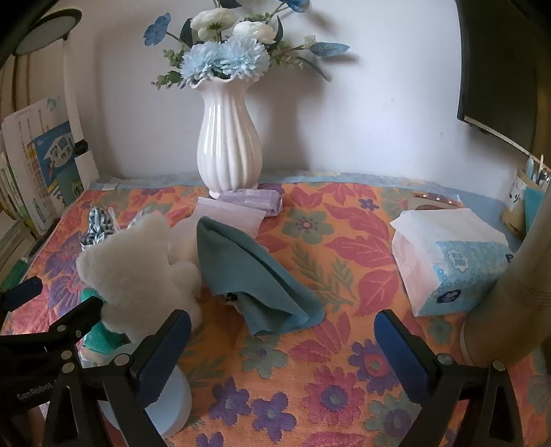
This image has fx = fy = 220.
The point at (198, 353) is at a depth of five inches.
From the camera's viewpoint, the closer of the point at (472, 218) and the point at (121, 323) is the point at (121, 323).
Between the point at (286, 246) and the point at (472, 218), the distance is eight inches.
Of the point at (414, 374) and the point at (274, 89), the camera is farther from the point at (274, 89).
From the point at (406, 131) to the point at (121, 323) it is eighteen inches.
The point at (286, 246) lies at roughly nine inches from the camera.
